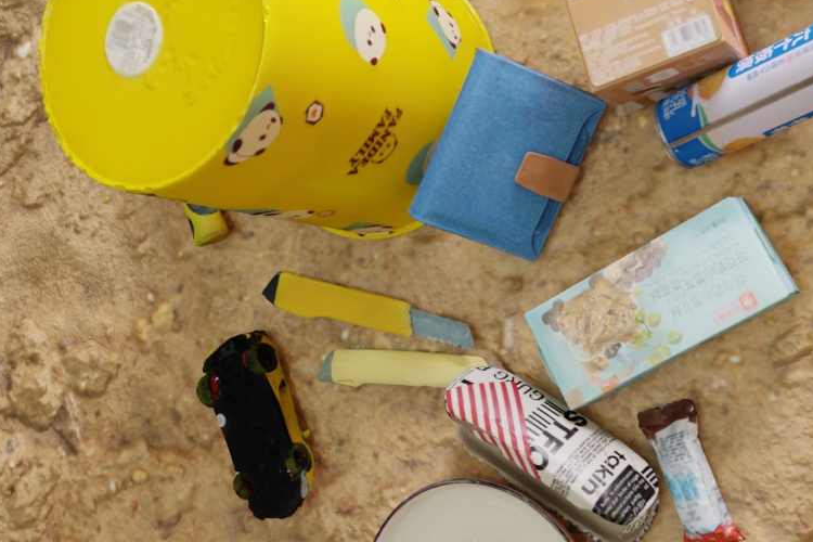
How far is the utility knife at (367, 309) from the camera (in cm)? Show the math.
Edge pixels: (266, 287), (473, 339)
True size across the view: about 17.0 cm
Apparent size = sqrt((473 - 266)^2 + (339 - 287)^2) = 213 px
Focal length: about 990 px
Depth = focal length * true size / apparent size = 990 * 17.0 / 213 = 79.0 cm
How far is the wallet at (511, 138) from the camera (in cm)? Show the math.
Edge pixels: (541, 72), (468, 239)
True size across the view: about 13.1 cm
Apparent size = sqrt((541 - 468)^2 + (239 - 72)^2) = 182 px
Depth = focal length * true size / apparent size = 990 * 13.1 / 182 = 71.3 cm
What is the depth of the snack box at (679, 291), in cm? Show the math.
Edge pixels: (543, 364), (770, 242)
True size across the view: about 17.5 cm
Apparent size = sqrt((770 - 543)^2 + (364 - 242)^2) = 258 px
Depth = focal length * true size / apparent size = 990 * 17.5 / 258 = 67.2 cm
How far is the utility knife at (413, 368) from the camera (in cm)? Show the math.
Edge pixels: (321, 364), (486, 366)
True size across the view: about 12.8 cm
Apparent size = sqrt((486 - 321)^2 + (366 - 364)^2) = 165 px
Depth = focal length * true size / apparent size = 990 * 12.8 / 165 = 76.8 cm
